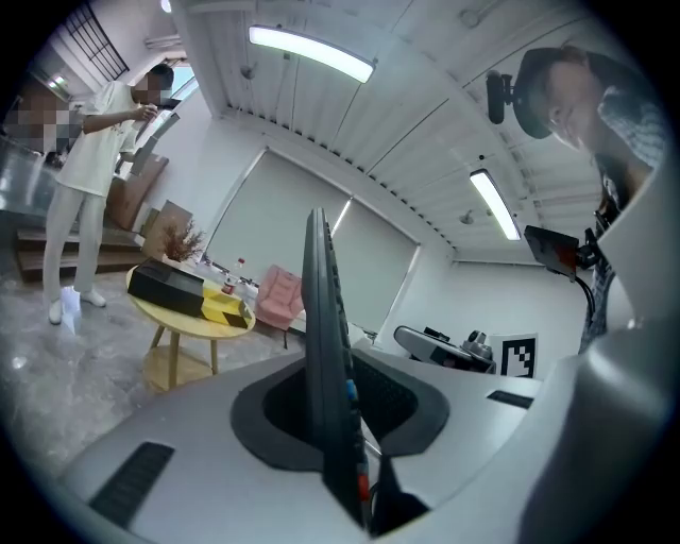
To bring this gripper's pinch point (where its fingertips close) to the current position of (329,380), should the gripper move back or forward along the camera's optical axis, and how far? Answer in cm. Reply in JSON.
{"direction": "back", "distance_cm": 4.6}

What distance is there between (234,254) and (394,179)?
282.1 cm

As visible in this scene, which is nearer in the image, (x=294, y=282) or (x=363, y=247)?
(x=294, y=282)

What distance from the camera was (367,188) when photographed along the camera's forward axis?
2532 mm

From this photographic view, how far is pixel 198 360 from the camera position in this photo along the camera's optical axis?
76.2cm

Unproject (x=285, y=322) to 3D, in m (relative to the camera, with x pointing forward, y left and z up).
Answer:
(1.851, 0.631, -0.619)

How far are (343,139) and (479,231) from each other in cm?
267.2

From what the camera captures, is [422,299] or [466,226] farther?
[422,299]

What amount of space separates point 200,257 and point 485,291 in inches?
196.03

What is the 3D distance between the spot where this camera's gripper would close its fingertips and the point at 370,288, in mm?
2924

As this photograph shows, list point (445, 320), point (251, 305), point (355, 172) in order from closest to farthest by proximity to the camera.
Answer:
point (251, 305)
point (355, 172)
point (445, 320)

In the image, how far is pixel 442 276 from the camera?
3214mm

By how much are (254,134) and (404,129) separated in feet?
7.694

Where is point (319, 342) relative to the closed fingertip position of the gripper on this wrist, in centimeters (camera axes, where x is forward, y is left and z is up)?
(-4.1, 1.6, 2.1)

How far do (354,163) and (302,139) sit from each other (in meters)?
0.948

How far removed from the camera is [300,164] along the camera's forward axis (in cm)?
243.3

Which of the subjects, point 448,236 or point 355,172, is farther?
point 448,236

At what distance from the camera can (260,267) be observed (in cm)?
242.5

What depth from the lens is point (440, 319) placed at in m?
2.973

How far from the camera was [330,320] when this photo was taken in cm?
7.4

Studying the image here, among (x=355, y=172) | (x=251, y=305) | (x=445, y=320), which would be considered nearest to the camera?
(x=251, y=305)

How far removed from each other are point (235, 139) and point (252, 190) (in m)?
0.970

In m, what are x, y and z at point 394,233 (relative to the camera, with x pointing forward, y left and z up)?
(3.043, -1.141, 0.765)

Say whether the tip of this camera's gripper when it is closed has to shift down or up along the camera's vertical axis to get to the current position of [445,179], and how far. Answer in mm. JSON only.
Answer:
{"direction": "up", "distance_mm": 1291}

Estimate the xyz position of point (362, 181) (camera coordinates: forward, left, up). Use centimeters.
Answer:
(249.8, -43.4, 153.8)

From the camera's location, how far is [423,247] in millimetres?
3089

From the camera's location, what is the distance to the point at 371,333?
3012 millimetres
